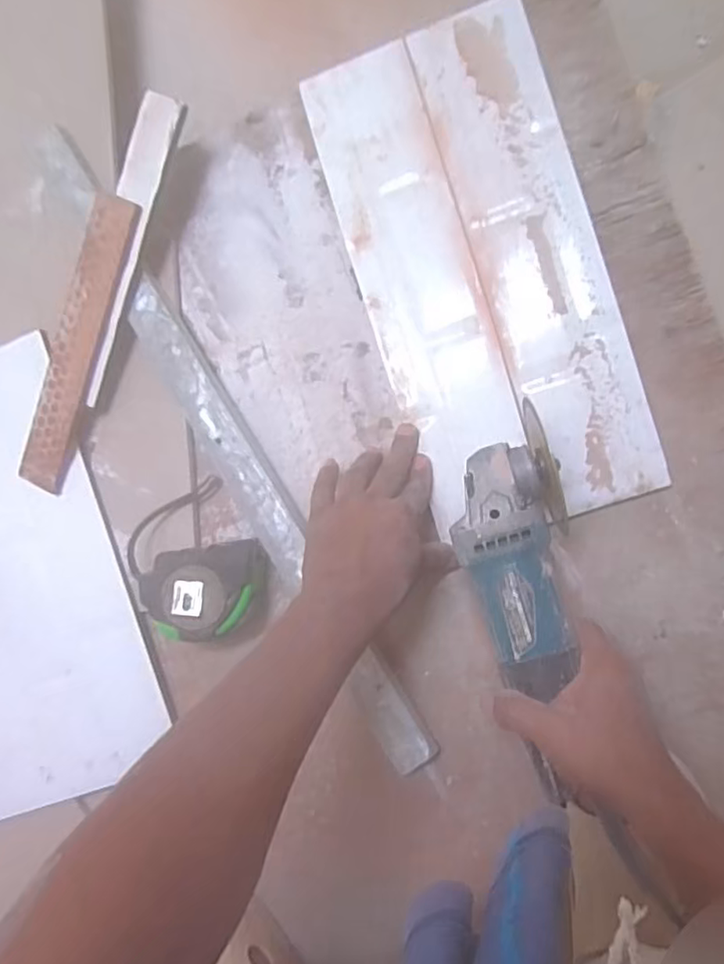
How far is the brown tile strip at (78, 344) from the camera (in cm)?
51.5
